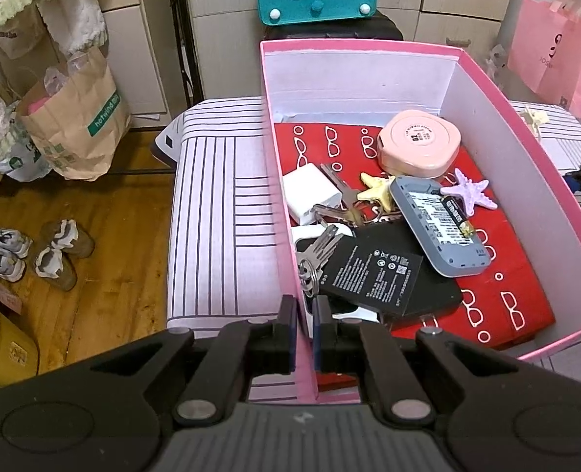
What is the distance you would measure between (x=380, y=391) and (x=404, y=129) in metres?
0.300

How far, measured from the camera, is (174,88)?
49.15 inches

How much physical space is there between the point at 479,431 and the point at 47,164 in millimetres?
1276

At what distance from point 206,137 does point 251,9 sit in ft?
2.511

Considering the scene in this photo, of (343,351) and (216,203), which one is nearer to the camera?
(343,351)

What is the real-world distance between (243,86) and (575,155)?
100.5 centimetres

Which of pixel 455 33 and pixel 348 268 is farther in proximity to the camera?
pixel 455 33

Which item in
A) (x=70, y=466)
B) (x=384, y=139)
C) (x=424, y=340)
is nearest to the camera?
(x=70, y=466)

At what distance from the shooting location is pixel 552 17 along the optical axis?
26.66 inches

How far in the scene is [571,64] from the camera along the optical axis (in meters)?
0.648

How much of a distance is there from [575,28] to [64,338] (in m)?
1.647

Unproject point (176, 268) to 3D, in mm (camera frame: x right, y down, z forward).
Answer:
(-95, 27, 293)

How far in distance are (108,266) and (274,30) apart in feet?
2.737

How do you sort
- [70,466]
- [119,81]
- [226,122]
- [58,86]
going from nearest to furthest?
[70,466], [226,122], [58,86], [119,81]

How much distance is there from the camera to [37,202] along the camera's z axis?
116.9 cm

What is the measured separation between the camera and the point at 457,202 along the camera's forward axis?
29.4 centimetres

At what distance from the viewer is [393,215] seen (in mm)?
305

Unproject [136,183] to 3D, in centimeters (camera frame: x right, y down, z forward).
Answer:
(-55.0, -18.3, 121.5)

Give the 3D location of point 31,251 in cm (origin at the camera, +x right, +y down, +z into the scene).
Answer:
(-88.5, 6.4, 101.6)

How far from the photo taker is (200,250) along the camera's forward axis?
0.981 feet

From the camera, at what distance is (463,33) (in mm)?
1026

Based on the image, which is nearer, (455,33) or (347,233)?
(347,233)

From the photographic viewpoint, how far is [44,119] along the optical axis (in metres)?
0.783
